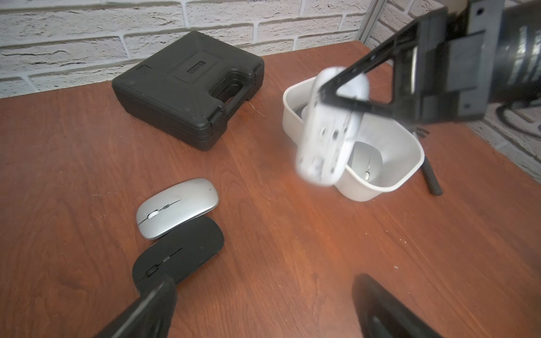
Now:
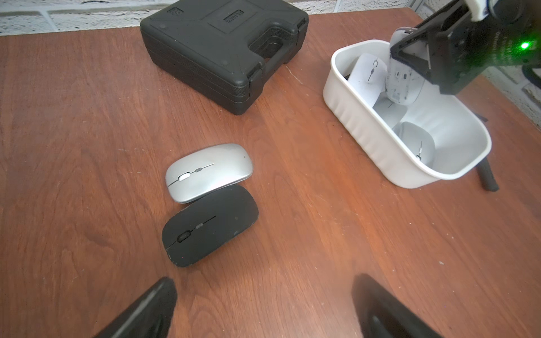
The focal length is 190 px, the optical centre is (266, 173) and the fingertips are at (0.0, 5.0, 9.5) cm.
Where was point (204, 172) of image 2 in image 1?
[172, 208]
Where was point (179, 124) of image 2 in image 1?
[150, 165]
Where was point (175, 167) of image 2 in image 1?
[145, 206]
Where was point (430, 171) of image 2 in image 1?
[371, 186]
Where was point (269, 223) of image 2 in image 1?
[235, 248]
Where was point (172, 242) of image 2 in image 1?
[141, 277]
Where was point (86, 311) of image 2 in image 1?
out of view
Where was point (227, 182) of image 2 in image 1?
[194, 215]
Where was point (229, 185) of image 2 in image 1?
[196, 217]
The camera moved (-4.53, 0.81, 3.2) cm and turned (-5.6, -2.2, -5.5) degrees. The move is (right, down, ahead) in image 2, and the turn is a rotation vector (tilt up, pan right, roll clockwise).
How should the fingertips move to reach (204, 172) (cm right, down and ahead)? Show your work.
In image 1: (172, 208)
Lens distortion: small
Without the rotation = (172, 208) rotated by (5.6, 2.2, 5.5) degrees = (180, 180)
Shift in x = 180 - 204 = -24 px
Pixels from centre = 180 - 266 = -86 px
Depth = (focal length * move right - pixels from centre * move ahead) / shift = (190 * (-4.53) - (-86) * 3.2) / (-24) = (-860.7 - (-275.2)) / (-24) = -585.5 / (-24) = 24.4 cm
Right of the camera = (x - centre x) * depth / focal length = (204 - 266) * 24.4 / 190 = -8.0 cm
Down from the camera = (y - centre y) * depth / focal length = (172 - 173) * 24.4 / 190 = -0.1 cm
From the fingertips = (right, down, depth) - fingertips = (-8.0, -0.1, 24.4) - (0.0, 5.0, 9.5) = (-8.0, -5.1, 14.9) cm
Between the fingers? no
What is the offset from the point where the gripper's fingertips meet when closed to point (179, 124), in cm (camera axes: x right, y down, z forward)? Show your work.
In image 1: (150, 165)
Lens distortion: small
Without the rotation = (150, 165) rotated by (5.6, 2.2, 5.5) degrees = (161, 136)
Shift in x = 161 - 179 = -18 px
Pixels from centre = 161 - 266 = -105 px
Depth = (focal length * move right - pixels from centre * move ahead) / shift = (190 * (-4.53) - (-105) * 3.2) / (-18) = (-860.7 - (-336)) / (-18) = -524.7 / (-18) = 29.2 cm
Right of the camera ≈ -13.4 cm
Down from the camera ≈ -7.1 cm
From the fingertips = (right, down, depth) - fingertips = (-13.4, -7.1, 29.2) - (0.0, 5.0, 9.5) = (-13.4, -12.1, 19.7) cm
Between the fingers? no
